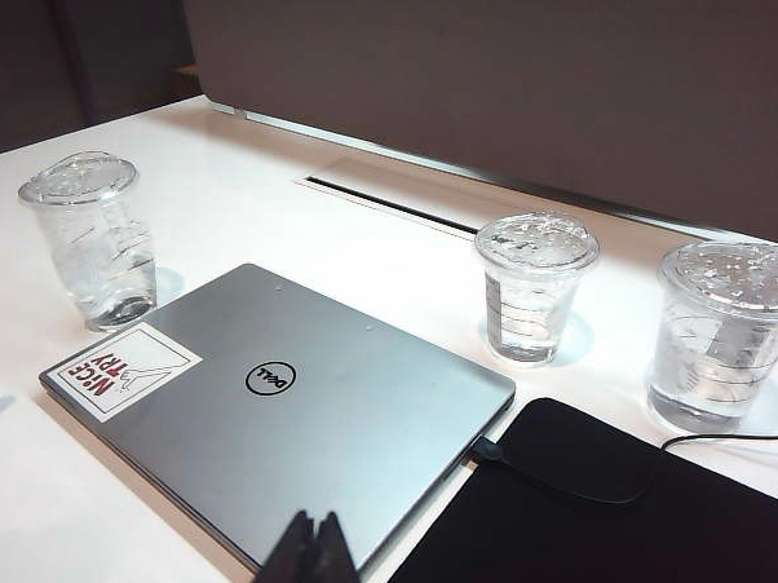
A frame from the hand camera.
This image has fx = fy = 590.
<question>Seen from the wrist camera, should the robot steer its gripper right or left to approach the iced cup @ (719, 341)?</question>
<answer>Right.</answer>
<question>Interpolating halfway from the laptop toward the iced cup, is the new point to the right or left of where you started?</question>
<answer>Right.</answer>
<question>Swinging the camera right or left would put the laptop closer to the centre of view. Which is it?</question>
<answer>Left.</answer>
